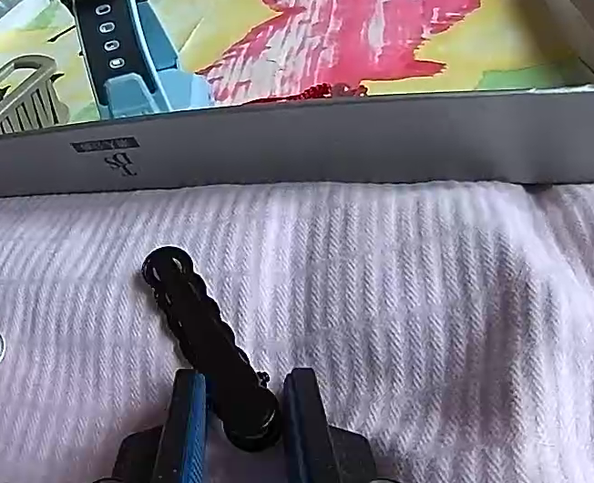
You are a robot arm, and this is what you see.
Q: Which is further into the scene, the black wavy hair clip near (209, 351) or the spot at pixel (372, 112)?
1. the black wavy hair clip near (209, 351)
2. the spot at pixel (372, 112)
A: 2
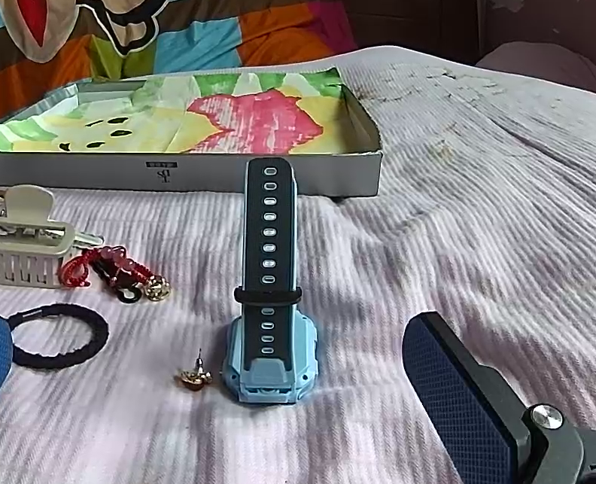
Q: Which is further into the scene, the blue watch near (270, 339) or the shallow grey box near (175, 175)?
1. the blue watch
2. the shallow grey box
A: 2
